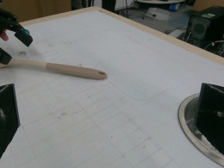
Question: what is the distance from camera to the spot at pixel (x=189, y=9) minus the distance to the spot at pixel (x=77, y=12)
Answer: Roughly 230.8cm.

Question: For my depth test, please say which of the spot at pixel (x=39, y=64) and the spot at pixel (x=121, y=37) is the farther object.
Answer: Looks like the spot at pixel (x=121, y=37).

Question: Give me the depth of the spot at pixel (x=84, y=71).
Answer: Its depth is about 36.1cm.

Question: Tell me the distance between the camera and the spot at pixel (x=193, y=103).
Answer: I'd say 31.9cm.

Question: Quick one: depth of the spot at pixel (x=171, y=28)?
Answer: 237.9cm from the camera.

